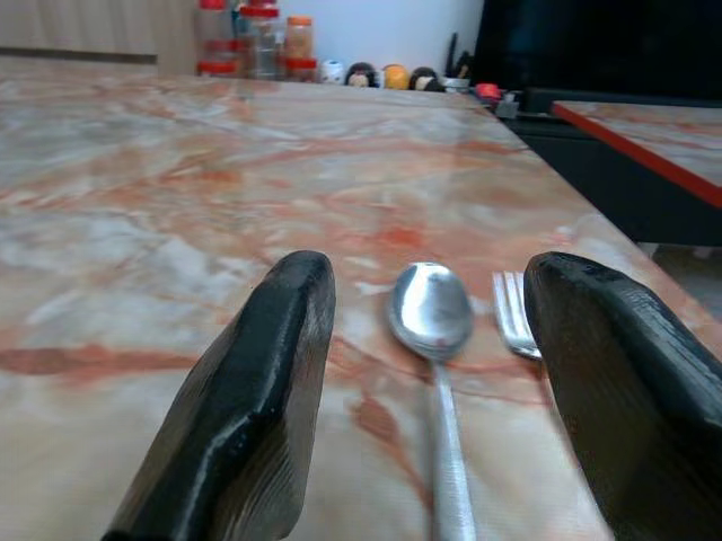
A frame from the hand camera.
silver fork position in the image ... (513, 319)
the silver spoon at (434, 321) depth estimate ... 20.9 cm.
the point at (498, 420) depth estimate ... 17.4 cm.
